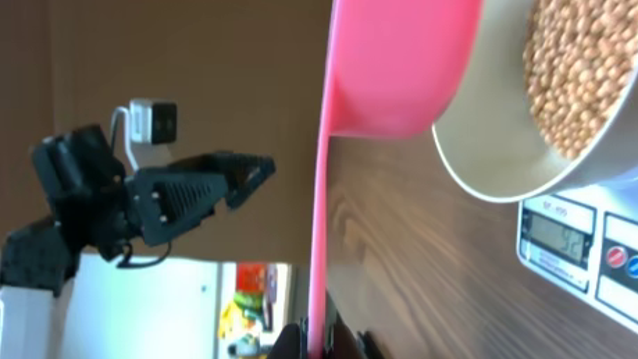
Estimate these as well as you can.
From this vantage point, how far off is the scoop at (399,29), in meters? Around 0.099 m
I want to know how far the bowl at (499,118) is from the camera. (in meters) Around 0.297 m
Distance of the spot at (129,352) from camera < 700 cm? Yes
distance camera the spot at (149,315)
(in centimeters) Around 300.1 cm
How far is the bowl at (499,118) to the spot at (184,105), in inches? Around 31.1 in
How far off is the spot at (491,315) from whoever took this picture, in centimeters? Around 39.4 cm
